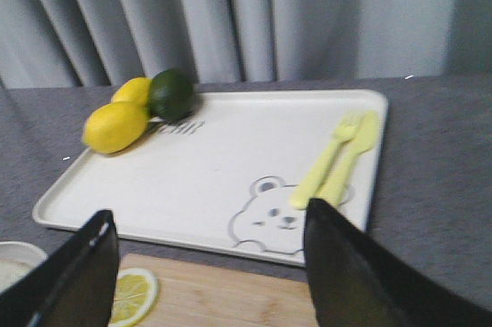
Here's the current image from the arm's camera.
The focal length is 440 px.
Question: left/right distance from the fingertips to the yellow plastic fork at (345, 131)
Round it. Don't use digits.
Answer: sixteen centimetres right

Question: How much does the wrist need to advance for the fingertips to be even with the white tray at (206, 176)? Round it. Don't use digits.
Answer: thirty-six centimetres

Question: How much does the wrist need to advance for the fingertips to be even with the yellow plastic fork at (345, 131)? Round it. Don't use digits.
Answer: thirty-eight centimetres

